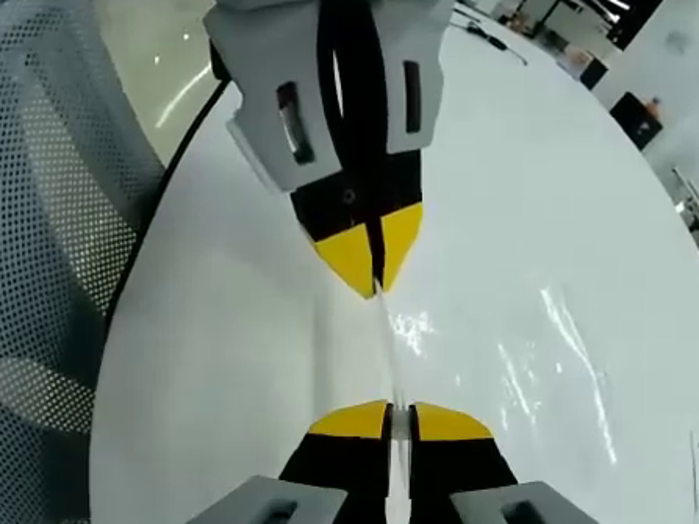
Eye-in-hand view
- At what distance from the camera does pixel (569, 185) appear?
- 38.0 centimetres
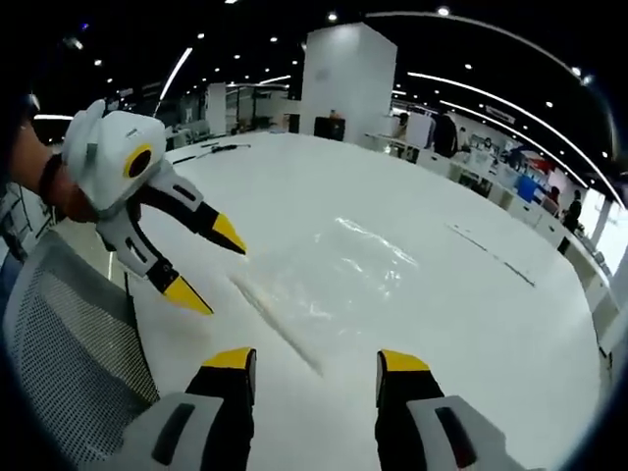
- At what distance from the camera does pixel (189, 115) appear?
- 387.9 centimetres
